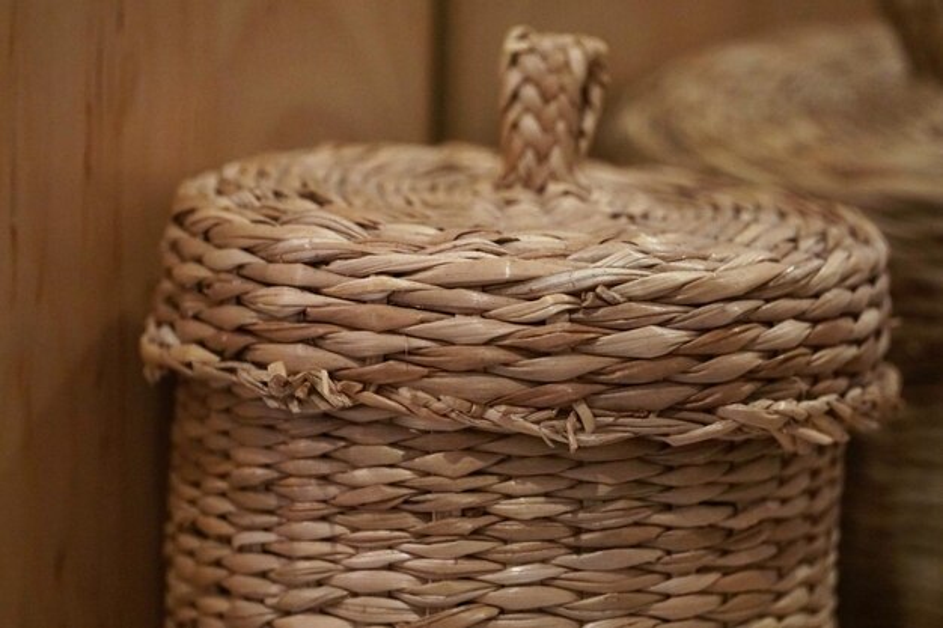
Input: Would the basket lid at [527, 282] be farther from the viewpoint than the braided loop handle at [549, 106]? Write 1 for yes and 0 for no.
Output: 0
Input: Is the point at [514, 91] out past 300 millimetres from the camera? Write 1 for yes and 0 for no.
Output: 1
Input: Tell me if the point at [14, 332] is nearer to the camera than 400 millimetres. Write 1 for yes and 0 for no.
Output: 0
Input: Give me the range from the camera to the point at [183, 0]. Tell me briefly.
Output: Roughly 624 millimetres from the viewpoint.
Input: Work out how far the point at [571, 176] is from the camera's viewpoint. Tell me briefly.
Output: Approximately 617 millimetres.
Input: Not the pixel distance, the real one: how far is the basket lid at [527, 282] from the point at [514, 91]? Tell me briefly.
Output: About 116 millimetres.
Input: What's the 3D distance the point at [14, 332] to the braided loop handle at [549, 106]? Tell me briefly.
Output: That's roughly 184 millimetres.
